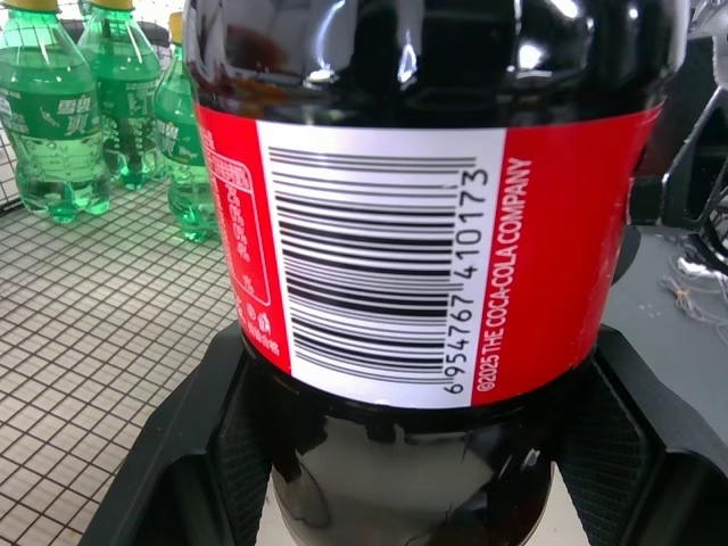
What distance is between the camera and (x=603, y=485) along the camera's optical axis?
0.066 meters

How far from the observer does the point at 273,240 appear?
56mm

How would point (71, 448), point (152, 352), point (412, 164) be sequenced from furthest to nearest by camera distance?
1. point (152, 352)
2. point (71, 448)
3. point (412, 164)

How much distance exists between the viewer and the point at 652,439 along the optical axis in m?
0.057

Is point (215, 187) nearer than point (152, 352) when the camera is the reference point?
Yes

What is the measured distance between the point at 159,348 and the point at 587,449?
25.6 cm

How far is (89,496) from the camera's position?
0.203 meters

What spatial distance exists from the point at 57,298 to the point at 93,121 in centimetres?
12.8

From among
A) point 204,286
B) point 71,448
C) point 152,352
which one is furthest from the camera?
point 204,286

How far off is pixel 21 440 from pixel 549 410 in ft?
0.833

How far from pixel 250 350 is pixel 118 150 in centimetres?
36.8

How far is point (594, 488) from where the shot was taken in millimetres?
68

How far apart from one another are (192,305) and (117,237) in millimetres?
99

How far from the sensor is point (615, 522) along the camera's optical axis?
0.207 feet

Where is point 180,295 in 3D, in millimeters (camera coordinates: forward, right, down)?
(308, -125, 14)

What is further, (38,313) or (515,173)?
(38,313)

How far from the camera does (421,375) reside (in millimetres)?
56

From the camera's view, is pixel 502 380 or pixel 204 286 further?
pixel 204 286

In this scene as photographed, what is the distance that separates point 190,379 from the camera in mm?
68

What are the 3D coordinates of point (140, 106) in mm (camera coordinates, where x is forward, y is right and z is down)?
(352, -176, -133)

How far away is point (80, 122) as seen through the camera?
0.306 meters

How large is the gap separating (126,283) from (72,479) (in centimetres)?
13.6

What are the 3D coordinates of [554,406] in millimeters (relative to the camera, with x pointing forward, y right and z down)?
(65, 28, 20)
